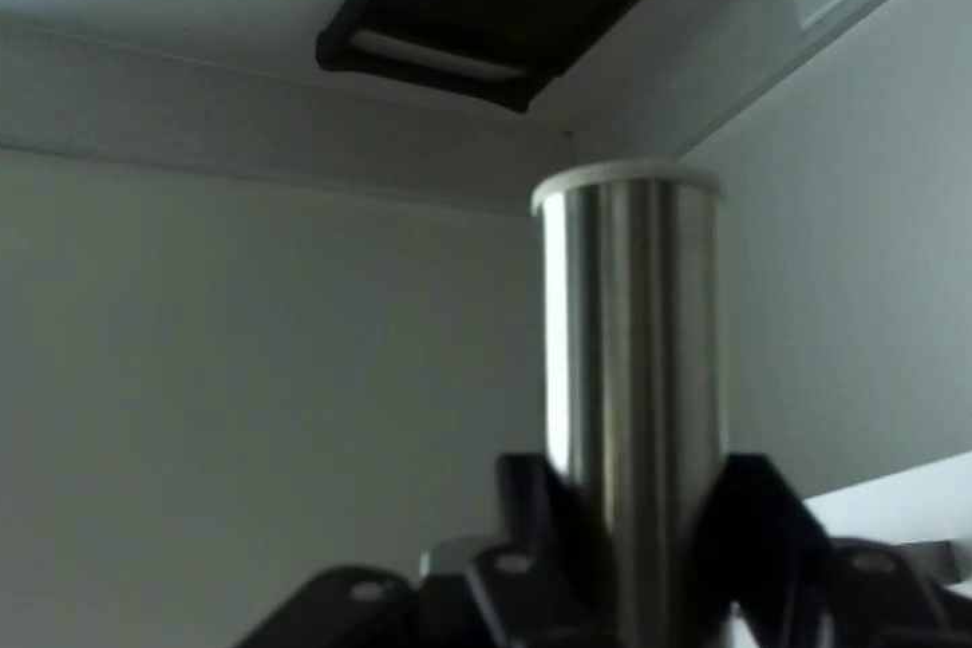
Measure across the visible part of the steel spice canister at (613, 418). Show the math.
Physical size ≈ 2.8 cm
Edges: (545, 420), (723, 416)
Apparent size = √((723 − 545)² + (420 − 416)²) = 178 px
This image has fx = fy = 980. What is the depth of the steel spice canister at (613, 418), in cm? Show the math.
Distance = focal length × physical size ÷ apparent size = 980 × 2.8 ÷ 178 = 15.4 cm
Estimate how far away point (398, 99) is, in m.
0.944
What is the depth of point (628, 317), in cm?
15.0
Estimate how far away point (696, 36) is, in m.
0.892
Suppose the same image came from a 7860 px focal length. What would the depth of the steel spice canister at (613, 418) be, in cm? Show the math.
Distance = focal length × physical size ÷ apparent size = 7860 × 2.8 ÷ 178 = 123.6 cm
